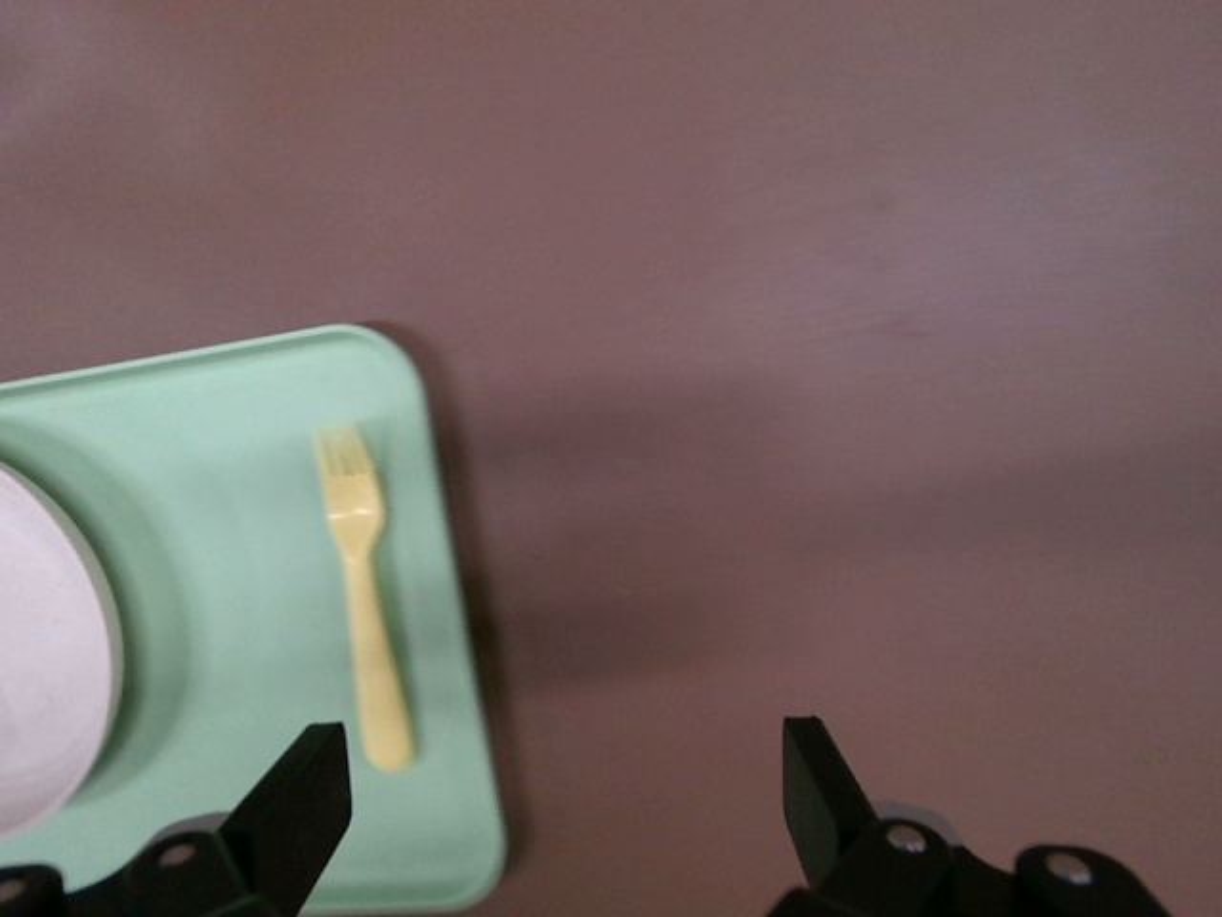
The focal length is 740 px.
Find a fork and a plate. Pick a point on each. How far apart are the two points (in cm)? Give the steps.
Fork: pixel (346, 469), depth ~ 31.6 cm
Plate: pixel (62, 648), depth ~ 34.7 cm
Offset across the image ~ 17.0 cm
Depth offset = 34.7 - 31.6 = 3.1 cm
Distance = sqrt(offset across the image**2 + depth offset**2) = sqrt(17.0**2 + 3.1**2) = 17.3 cm
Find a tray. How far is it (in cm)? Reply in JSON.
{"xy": [176, 457], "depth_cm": 33.0}
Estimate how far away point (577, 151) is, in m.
0.29
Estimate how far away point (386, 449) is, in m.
0.31
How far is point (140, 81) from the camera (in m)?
0.31
